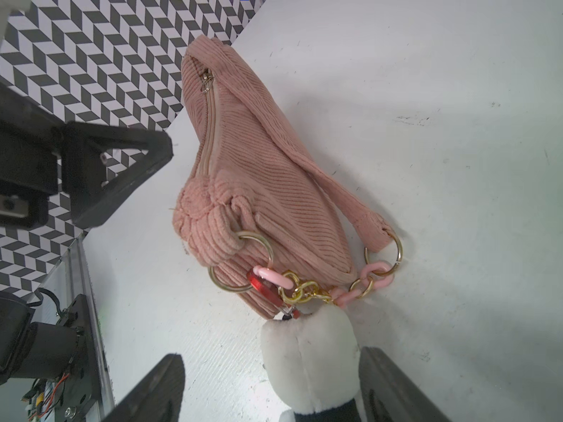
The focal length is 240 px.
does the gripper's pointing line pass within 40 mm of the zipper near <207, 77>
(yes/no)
No

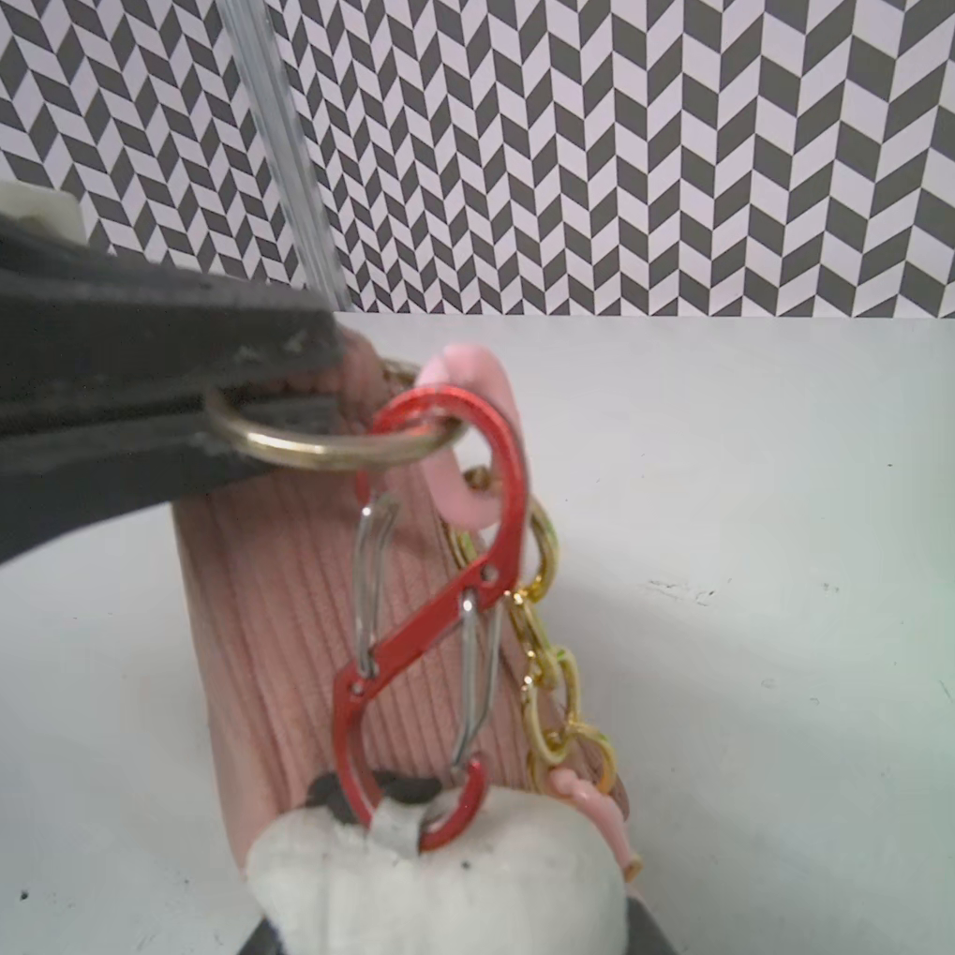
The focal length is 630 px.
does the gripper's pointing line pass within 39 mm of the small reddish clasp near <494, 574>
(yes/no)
No

